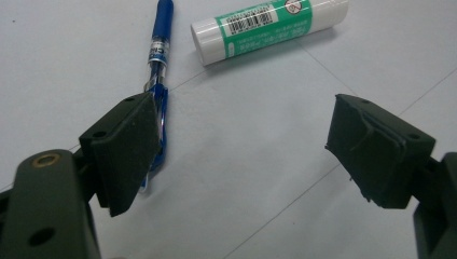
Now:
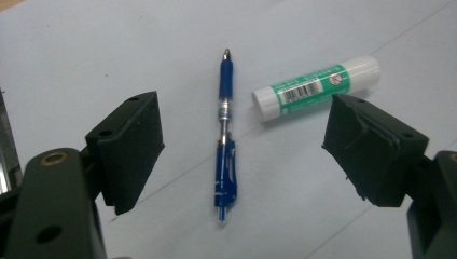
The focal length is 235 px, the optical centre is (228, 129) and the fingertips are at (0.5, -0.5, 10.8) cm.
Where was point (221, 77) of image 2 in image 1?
[157, 16]
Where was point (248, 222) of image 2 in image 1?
[179, 190]
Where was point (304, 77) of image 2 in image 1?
[256, 6]
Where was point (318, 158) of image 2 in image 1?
[275, 109]
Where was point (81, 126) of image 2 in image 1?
out of view
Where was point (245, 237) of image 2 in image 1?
[174, 209]
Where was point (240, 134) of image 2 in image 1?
[178, 82]
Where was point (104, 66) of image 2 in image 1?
[8, 12]
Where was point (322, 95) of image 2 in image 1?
[279, 27]
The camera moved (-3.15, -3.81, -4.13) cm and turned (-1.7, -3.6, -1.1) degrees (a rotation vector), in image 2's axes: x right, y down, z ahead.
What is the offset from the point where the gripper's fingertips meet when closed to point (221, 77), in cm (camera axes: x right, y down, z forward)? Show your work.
In image 1: (157, 16)
Lens distortion: small
With the camera's turn undone = (157, 16) rotated by (1.7, 3.6, 1.1) degrees = (174, 8)
Disparity in y = 8 - 77 = -69 px
Pixels from centre = 8 - 129 = -121 px
Depth = (focal length · move down - pixels from centre · move ahead) / disparity = (235 · (-3.81) - (-121) · (-4.13)) / (-69) = (-895.35 - 499.73) / (-69) = -1395.08 / (-69) = 20.2 cm
Right of the camera = (x - centre x) · depth / focal length = (221 - 228) · 20.2 / 235 = -0.6 cm
Down from the camera = (y - centre y) · depth / focal length = (77 - 129) · 20.2 / 235 = -4.5 cm
Offset = (right, down, depth) - fingertips = (-0.6, -4.5, 20.2) - (0.5, -0.5, 10.8) = (-1.1, -4.0, 9.4) cm
Between the fingers? no
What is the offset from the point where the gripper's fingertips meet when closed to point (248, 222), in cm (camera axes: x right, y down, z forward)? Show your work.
In image 1: (179, 190)
Lens distortion: small
With the camera's turn undone = (179, 190) rotated by (1.7, 3.6, 1.1) degrees = (193, 181)
Disparity in x = 193 - 248 = -55 px
Pixels from centre = 193 - 228 = -35 px
Depth = (focal length · move right - pixels from centre · move ahead) / disparity = (235 · (-3.15) - (-35) · (-4.13)) / (-55) = (-740.25 - 144.55) / (-55) = -884.8 / (-55) = 16.1 cm
Right of the camera = (x - centre x) · depth / focal length = (248 - 228) · 16.1 / 235 = 1.4 cm
Down from the camera = (y - centre y) · depth / focal length = (222 - 129) · 16.1 / 235 = 6.4 cm
Offset = (right, down, depth) - fingertips = (1.4, 6.4, 16.1) - (0.5, -0.5, 10.8) = (0.9, 6.9, 5.3) cm
Between the fingers? no
